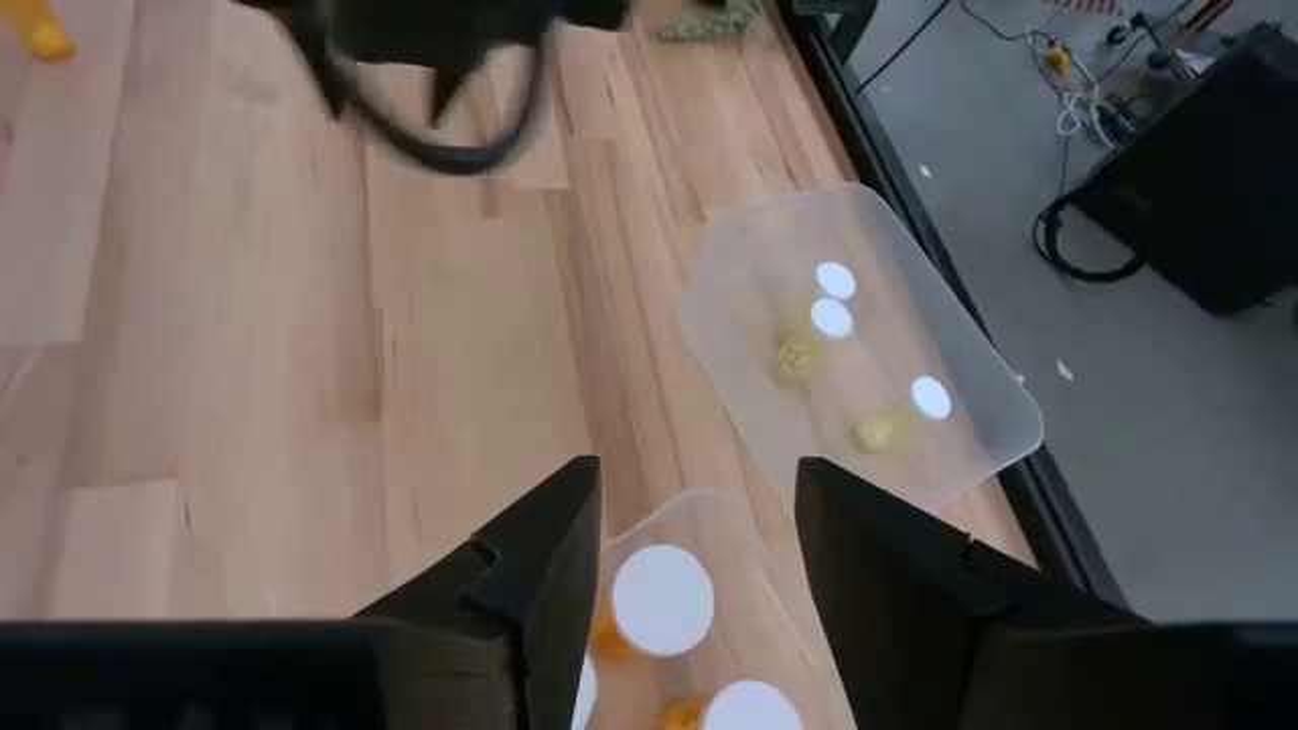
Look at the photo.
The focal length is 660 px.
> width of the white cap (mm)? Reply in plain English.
That'd be about 43 millimetres.
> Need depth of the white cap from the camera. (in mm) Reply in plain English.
275 millimetres or so.
